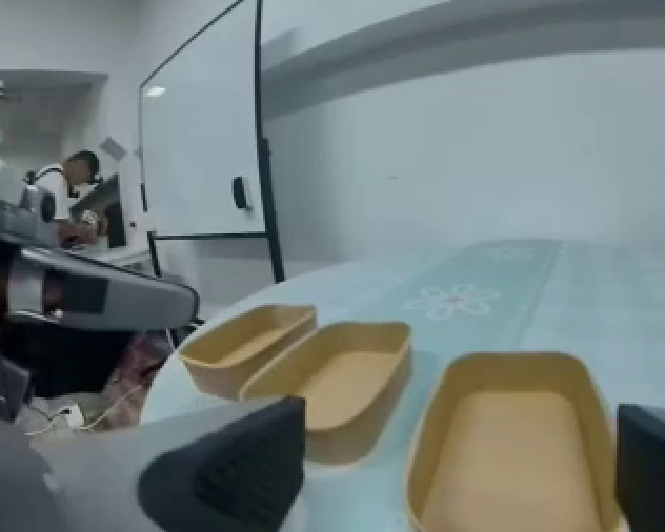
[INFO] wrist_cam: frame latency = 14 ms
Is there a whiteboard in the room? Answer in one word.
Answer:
Yes
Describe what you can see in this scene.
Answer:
Empty tan trays sit on a table with a pale blue cover that has a flower design, and dark gripper jaws show at the bottom of the view. Behind the table are a pale wall and a whiteboard on a black frame. On the left there is part of a robot arm, and a person is in the background.
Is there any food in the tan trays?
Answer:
No, they are empty.
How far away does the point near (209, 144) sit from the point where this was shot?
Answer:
131.4 centimeters
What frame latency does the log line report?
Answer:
14 ms
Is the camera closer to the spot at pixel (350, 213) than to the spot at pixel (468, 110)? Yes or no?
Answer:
no
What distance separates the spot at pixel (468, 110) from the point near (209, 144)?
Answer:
102.7 centimeters
